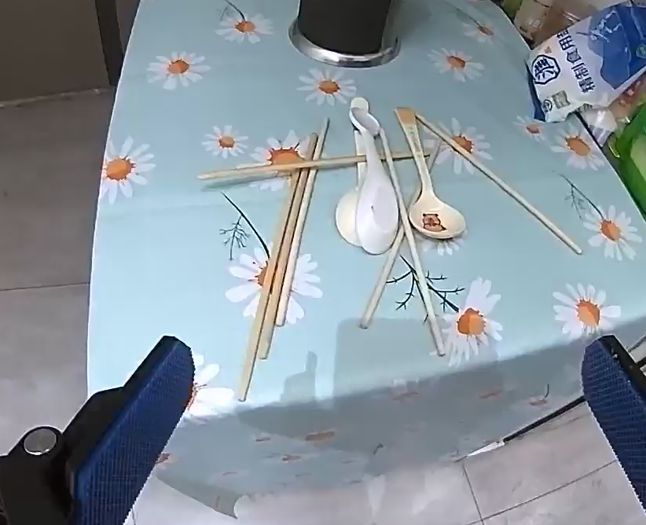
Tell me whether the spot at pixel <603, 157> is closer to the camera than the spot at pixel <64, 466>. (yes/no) No.
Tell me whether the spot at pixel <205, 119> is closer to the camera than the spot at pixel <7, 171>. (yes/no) Yes.
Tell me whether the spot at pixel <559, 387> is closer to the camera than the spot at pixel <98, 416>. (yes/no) No.
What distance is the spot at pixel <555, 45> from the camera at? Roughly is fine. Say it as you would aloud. Forty-four centimetres.
